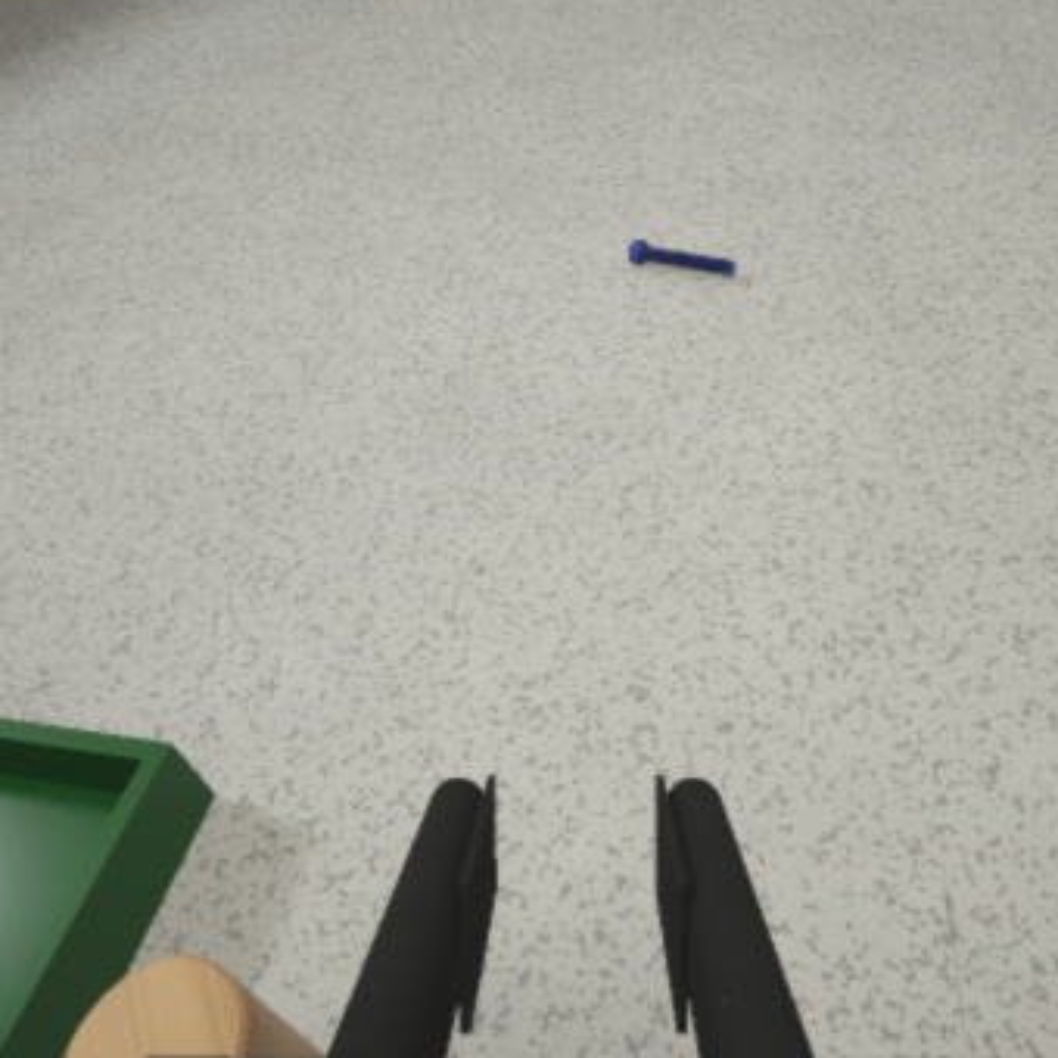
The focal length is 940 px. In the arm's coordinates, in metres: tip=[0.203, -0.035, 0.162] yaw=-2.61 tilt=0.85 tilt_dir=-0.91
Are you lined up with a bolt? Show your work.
Bolt: at (679, 259)
Going straight down, the gripper lands at: (629, 988)
Gap right in the picture ≈ 0.027 m
Gap up in the picture ≈ 0.227 m
Picture right, in the arm's axes = (cos(yaw), sin(yaw)) = (cos(-2.61), sin(-2.61)) = (-0.862, -0.507)
Picture up, in the arm's axes = (-sin(yaw), cos(yaw)) = (0.507, -0.862)
Move = gap right * picture right + gap up * picture up = 0.027 * (-0.862, -0.507) + 0.227 * (0.507, -0.862) = (0.092, -0.209) m
Goal = tip + move = (0.203, -0.035) + (0.092, -0.209) = (0.295, -0.244) m
Distance to move = sqrt(0.092^2 + (-0.209)^2) = 0.228 m
Lined up (within 0.02 m)? 0.228 >= 0.02, so no
